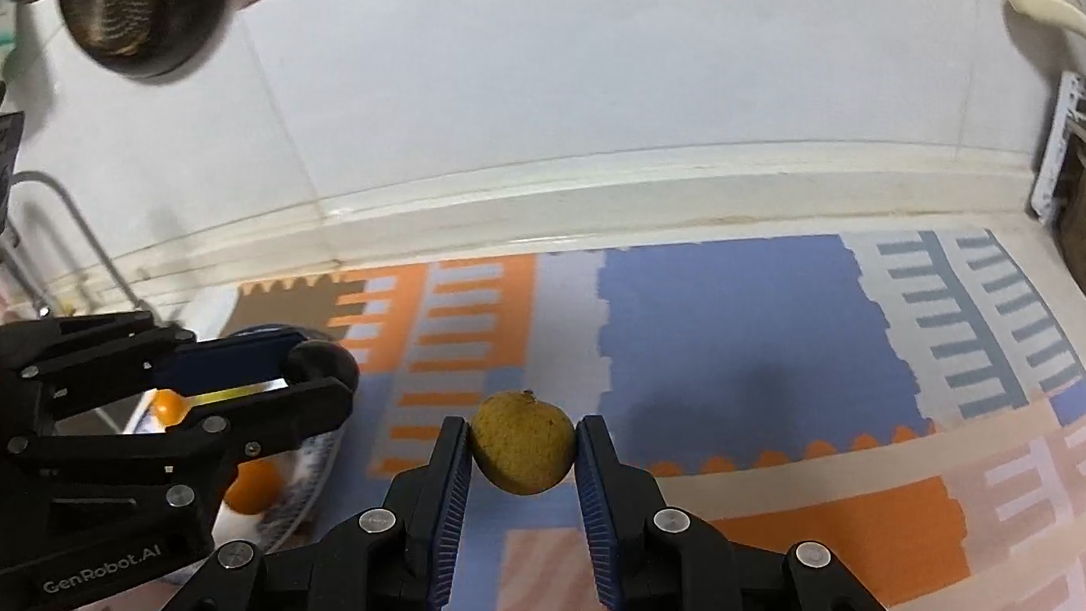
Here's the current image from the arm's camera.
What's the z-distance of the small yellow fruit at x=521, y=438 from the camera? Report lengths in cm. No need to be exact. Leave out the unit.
11
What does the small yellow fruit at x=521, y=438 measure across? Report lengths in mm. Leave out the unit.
25
